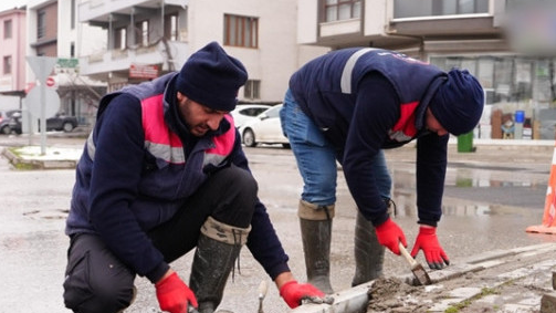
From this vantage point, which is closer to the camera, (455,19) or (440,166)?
(440,166)

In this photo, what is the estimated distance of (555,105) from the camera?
26782mm

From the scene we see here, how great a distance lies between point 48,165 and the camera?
15.5 meters

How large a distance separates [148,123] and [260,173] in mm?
11149

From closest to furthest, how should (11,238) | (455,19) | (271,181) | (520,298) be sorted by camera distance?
(520,298)
(11,238)
(271,181)
(455,19)

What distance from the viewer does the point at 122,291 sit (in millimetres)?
3305

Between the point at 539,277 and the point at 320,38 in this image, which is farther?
the point at 320,38

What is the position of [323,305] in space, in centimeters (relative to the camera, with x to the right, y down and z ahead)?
(20, 65, 347)

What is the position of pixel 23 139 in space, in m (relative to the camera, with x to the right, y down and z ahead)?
(-10.91, -0.71, 34.95)

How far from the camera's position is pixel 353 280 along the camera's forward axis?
190 inches

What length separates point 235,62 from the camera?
3.27 metres

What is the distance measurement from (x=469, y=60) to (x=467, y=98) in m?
25.2

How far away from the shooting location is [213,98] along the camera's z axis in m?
3.24

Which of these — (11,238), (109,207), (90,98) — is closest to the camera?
(109,207)

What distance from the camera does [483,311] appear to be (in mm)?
3645

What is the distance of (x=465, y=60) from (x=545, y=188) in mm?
16614

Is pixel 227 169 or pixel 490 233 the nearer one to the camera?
pixel 227 169

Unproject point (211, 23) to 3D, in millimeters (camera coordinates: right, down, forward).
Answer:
(-3132, -6286, 37987)

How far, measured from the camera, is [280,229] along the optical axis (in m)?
7.36

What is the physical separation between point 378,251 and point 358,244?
0.13m

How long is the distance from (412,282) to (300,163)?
0.93 m

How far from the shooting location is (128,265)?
11.0 feet

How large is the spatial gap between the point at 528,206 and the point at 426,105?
6323mm
